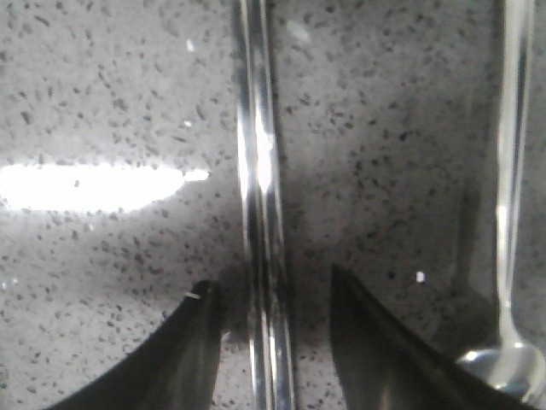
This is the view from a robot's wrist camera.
Aligning the claw with the chopsticks seen at (261, 213) in the end effector's frame takes 0.2 inches to the left and 0.9 inches up.
The approach depth from the fingertips to the chopsticks seen at (261, 213) is about 0.5 inches.
